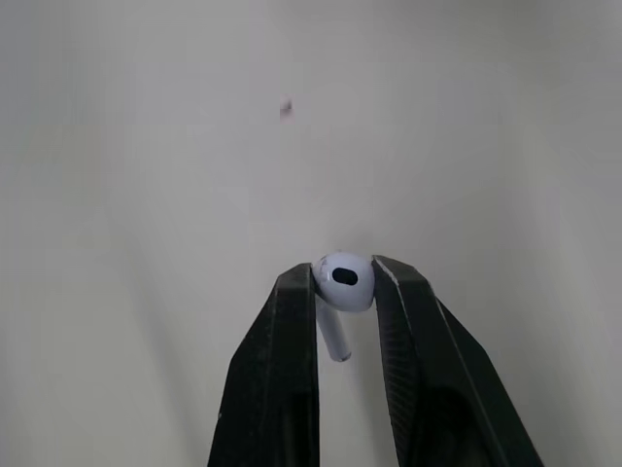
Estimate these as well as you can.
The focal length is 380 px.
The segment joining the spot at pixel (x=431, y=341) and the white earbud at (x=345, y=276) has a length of 3 cm.
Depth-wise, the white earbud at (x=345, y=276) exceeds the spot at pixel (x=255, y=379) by 3 cm.
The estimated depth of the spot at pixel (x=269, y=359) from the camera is 7 cm.
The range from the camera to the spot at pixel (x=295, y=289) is 8 cm.
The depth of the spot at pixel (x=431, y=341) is 7 cm.
